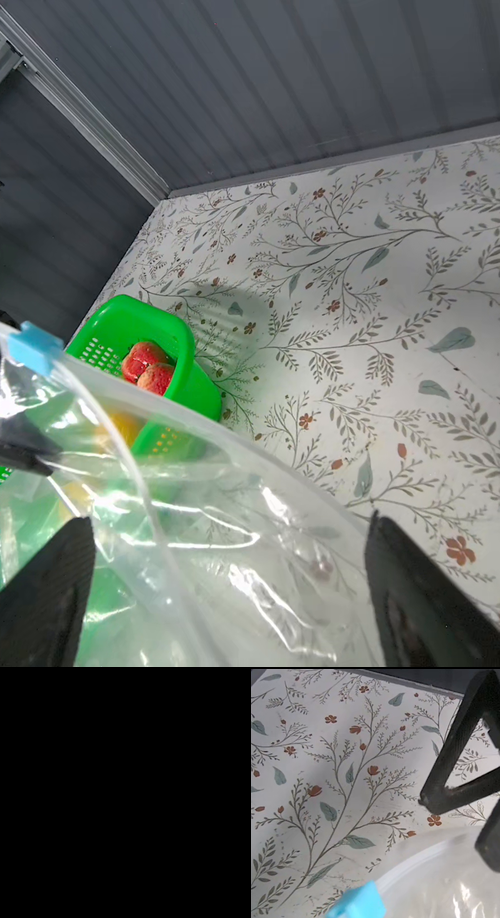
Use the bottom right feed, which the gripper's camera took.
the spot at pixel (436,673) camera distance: 22 inches
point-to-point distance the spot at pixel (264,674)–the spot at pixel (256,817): 10 inches
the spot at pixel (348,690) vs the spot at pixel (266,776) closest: The spot at pixel (266,776)
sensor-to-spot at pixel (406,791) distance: 16 inches
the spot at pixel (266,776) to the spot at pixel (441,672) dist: 13 inches
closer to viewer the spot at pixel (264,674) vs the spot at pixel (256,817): The spot at pixel (256,817)
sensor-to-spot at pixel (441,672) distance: 22 inches
